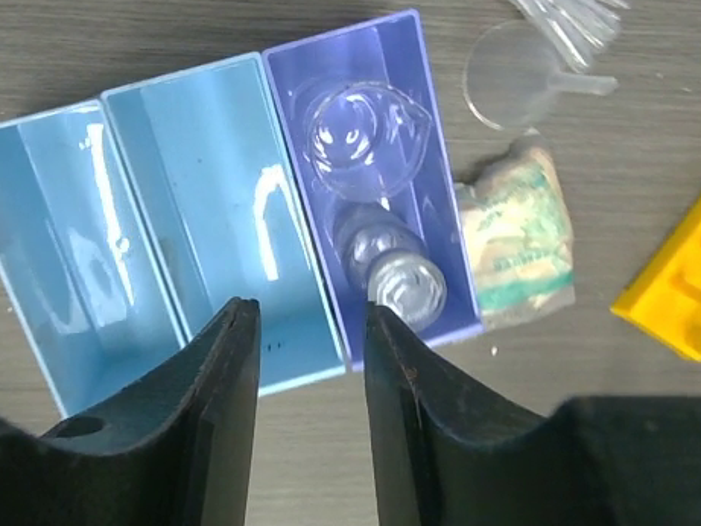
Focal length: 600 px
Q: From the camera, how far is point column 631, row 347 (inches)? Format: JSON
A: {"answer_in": 17.0}
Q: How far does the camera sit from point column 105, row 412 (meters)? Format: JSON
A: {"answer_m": 0.077}
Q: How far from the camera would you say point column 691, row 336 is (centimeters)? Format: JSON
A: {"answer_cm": 41.6}
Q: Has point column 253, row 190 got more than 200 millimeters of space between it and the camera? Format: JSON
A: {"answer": true}
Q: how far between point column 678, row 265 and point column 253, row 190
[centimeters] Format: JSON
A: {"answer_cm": 28.0}
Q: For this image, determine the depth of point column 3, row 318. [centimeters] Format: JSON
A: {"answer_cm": 35.7}
